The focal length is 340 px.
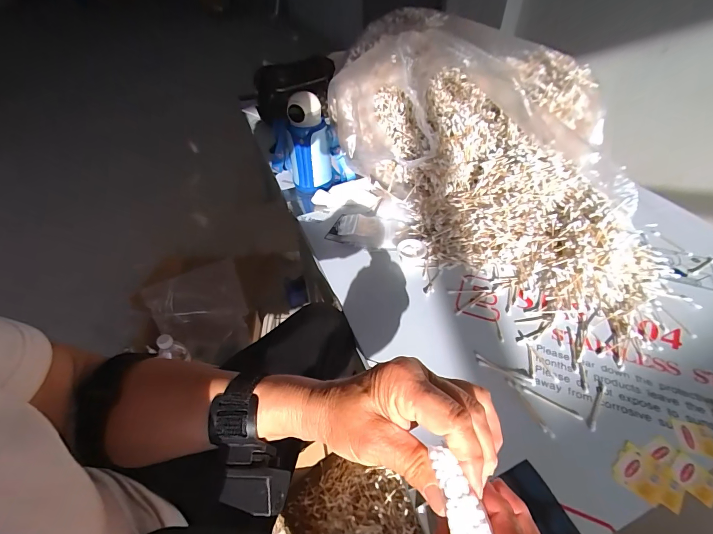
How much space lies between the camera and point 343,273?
2.081 feet

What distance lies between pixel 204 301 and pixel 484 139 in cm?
89.2

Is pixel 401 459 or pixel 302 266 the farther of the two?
pixel 302 266

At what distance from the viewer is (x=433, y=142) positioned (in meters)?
0.711

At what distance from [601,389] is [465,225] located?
0.340 metres

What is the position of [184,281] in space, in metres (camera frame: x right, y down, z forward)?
(-0.539, 0.045, 1.074)

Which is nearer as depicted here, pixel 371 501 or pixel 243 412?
pixel 243 412

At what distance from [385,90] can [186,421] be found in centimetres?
69.8

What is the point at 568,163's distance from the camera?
0.666 meters

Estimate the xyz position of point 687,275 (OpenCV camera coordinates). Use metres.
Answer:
(0.582, 0.015, 0.604)

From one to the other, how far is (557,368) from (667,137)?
1119 millimetres

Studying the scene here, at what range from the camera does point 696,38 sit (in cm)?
105.5

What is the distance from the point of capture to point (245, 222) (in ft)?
4.851

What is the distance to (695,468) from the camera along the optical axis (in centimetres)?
39.7

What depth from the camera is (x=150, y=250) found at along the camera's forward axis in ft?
4.489

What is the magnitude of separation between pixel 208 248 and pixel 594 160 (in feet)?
4.322

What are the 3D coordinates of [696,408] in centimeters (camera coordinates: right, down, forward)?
(44.1, 18.4, 44.4)

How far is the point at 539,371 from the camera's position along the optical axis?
486 millimetres

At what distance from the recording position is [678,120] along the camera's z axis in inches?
42.93

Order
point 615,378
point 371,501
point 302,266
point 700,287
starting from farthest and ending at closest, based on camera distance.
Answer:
1. point 302,266
2. point 371,501
3. point 700,287
4. point 615,378

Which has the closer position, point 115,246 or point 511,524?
point 511,524

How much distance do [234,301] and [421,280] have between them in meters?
0.676

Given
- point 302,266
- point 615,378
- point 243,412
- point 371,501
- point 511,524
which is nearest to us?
point 511,524
